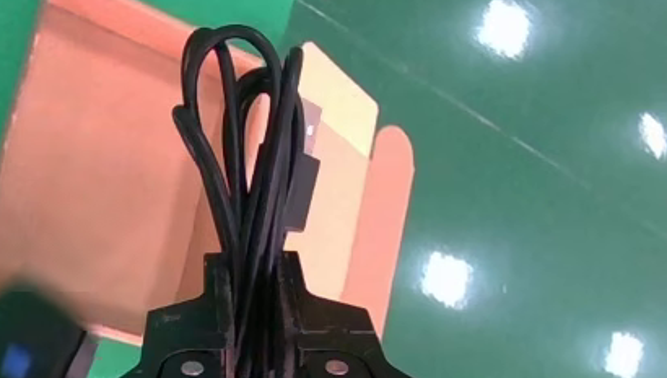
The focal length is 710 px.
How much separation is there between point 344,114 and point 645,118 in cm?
55.1

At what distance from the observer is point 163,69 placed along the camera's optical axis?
57.4cm

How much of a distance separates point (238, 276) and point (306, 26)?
56.2 cm

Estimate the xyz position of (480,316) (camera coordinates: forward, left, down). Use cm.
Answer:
(79.7, -15.6, 14.0)

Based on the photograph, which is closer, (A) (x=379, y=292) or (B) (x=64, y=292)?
(B) (x=64, y=292)

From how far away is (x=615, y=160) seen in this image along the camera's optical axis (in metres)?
0.988

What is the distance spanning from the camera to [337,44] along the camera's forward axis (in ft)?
2.313

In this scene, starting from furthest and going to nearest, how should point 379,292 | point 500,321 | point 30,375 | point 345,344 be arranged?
point 500,321, point 379,292, point 30,375, point 345,344

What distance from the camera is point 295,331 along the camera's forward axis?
126mm

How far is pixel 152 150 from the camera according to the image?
0.560 meters

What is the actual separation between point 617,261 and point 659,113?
0.230 metres

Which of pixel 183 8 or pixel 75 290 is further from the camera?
pixel 183 8

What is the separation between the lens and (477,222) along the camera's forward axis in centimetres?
80.6

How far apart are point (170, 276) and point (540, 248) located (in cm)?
48.5

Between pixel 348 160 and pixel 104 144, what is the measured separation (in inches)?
9.39

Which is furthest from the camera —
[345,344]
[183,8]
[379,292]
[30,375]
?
[379,292]

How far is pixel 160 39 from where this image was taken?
0.553 m

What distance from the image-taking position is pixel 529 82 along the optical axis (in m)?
0.890

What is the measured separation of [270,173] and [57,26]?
1.427 ft

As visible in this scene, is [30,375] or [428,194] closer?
[30,375]

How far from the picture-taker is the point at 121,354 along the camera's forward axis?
0.523m

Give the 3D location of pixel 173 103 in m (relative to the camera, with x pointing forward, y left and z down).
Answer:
(0.576, 0.131, -0.070)

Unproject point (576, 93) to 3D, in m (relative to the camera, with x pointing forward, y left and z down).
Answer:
(0.948, -0.290, -0.112)
